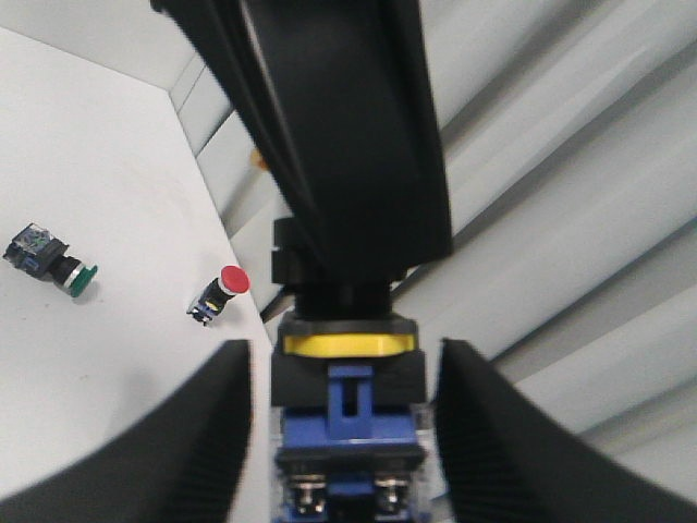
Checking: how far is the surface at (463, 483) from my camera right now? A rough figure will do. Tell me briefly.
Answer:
Roughly 8 centimetres.
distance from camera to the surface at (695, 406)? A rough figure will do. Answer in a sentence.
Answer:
It's about 44 centimetres away.
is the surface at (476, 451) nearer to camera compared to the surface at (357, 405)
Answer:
Yes
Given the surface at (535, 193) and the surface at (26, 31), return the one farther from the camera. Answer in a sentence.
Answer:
The farther one is the surface at (26, 31).
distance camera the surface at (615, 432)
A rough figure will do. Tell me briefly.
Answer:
48 centimetres from the camera.
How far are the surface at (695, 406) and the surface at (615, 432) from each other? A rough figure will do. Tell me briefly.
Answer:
7 centimetres
